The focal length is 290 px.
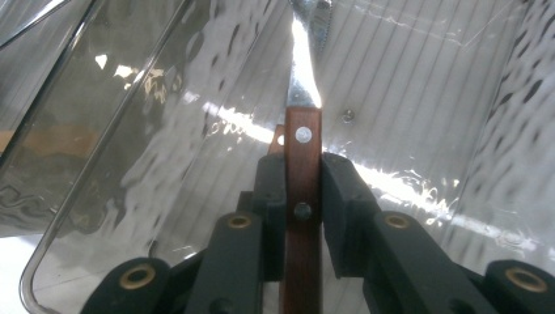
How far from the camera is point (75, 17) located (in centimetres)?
20.2

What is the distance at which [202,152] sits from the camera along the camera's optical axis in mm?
175

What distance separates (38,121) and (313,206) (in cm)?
10.9

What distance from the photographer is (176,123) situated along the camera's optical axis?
139 mm

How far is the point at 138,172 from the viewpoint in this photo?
12.6cm

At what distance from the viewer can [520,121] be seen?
13.5cm

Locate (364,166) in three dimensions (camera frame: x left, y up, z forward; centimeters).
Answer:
(-5.1, -0.6, 16.7)

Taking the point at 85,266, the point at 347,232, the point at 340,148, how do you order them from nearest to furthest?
the point at 347,232, the point at 85,266, the point at 340,148

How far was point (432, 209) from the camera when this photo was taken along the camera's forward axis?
15.9 centimetres

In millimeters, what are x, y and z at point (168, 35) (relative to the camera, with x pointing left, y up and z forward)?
(42, 47, 109)

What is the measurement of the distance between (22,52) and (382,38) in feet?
0.811

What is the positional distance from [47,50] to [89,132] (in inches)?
4.57

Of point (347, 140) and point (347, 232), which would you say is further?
point (347, 140)

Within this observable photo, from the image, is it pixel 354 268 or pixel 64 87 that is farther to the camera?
pixel 64 87

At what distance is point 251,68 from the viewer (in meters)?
0.183

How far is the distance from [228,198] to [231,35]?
91 mm

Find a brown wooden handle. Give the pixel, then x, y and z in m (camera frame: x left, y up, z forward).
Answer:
[301, 139], at (-0.007, 0.005, 0.087)

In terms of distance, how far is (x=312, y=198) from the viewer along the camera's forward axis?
0.280 feet
